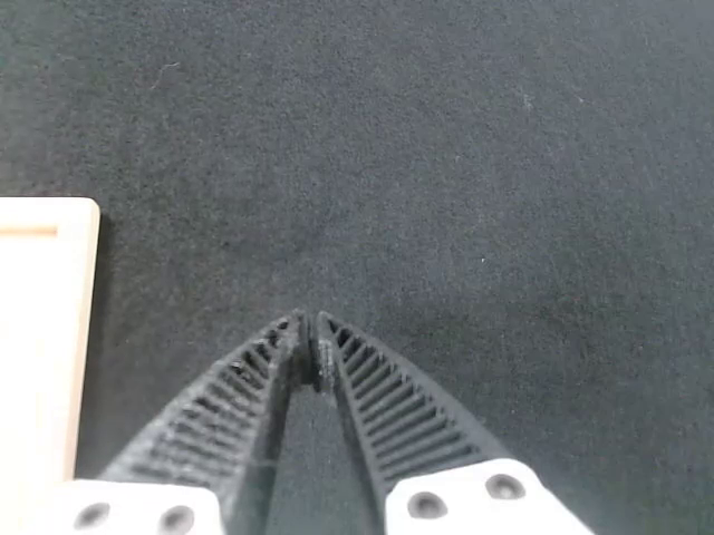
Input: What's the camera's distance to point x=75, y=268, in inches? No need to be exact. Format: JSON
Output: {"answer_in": 7}
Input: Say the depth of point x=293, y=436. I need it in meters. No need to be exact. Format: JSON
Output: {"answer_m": 0.17}
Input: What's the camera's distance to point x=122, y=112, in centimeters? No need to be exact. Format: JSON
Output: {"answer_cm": 20}
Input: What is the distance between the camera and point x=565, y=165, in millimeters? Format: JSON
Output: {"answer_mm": 220}
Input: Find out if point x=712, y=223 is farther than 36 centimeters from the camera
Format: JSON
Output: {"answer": false}
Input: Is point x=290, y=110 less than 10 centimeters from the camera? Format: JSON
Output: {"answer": false}
